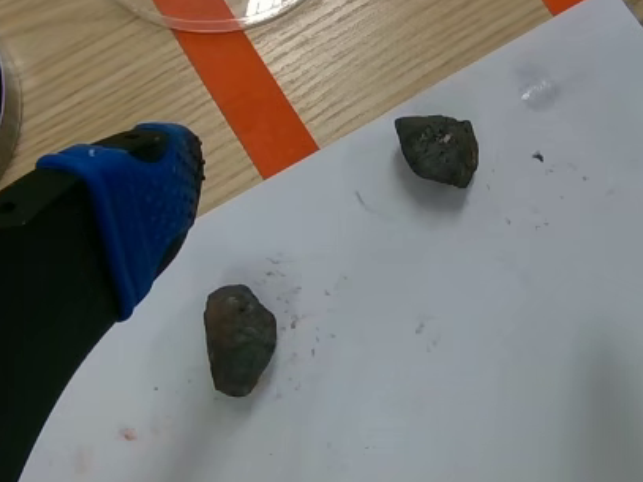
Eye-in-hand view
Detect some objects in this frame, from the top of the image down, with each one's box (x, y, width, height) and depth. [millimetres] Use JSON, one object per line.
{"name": "dark rock", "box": [395, 115, 84, 73], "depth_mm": 185}
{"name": "dark rock", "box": [204, 284, 72, 113], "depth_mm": 158}

